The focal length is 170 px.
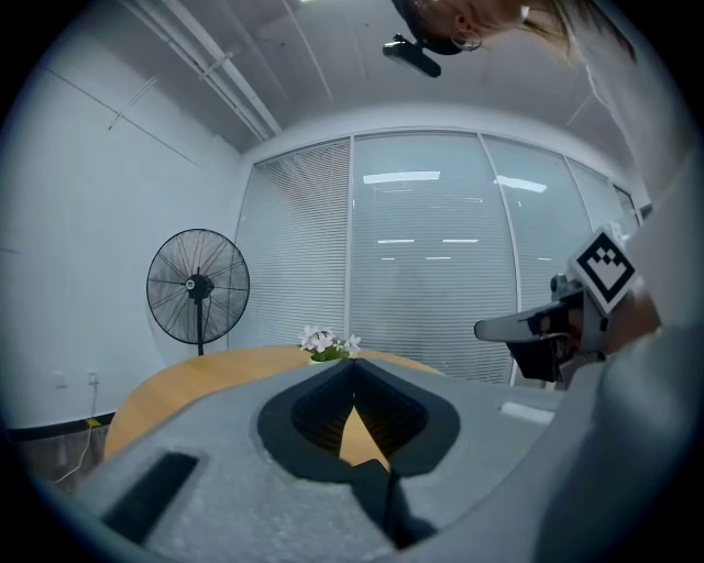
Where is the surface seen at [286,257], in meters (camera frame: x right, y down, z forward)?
(-0.494, -0.148, 1.180)

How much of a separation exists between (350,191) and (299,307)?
2.959 feet

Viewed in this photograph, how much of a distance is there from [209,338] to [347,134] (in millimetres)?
1997

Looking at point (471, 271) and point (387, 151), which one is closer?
point (471, 271)

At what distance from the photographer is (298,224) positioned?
1.198 meters

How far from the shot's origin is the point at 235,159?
1.429 metres

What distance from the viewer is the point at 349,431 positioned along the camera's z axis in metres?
0.272

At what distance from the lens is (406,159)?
1.087 meters

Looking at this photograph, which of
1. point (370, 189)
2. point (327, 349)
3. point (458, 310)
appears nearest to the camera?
point (327, 349)

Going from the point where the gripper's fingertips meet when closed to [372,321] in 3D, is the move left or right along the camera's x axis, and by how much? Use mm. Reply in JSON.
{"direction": "right", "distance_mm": 110}

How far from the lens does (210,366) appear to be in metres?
0.450

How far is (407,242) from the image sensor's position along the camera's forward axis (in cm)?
101.1

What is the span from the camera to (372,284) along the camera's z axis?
3.359 ft

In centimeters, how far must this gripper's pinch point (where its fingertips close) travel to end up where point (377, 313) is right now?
91.0

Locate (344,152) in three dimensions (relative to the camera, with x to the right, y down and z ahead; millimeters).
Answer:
(-69, -1067, 1212)

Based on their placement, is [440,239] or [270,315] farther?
[270,315]

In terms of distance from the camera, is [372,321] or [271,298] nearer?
[372,321]

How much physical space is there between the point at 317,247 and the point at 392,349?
0.827 meters

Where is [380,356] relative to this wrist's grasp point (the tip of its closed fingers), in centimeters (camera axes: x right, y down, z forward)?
(12.3, 33.2, 64.6)

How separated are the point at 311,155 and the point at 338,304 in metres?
1.332

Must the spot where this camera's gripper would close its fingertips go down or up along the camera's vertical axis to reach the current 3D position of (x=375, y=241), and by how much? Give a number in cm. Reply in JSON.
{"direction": "up", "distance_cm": 29.0}

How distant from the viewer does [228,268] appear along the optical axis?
1035mm

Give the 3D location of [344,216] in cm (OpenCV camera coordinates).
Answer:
(-5.7, -43.3, 112.1)

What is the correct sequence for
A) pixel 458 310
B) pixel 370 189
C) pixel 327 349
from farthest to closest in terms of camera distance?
1. pixel 370 189
2. pixel 458 310
3. pixel 327 349

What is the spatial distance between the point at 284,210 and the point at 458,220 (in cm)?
129.9

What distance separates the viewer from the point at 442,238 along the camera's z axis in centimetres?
96.6

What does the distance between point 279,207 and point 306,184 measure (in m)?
0.293
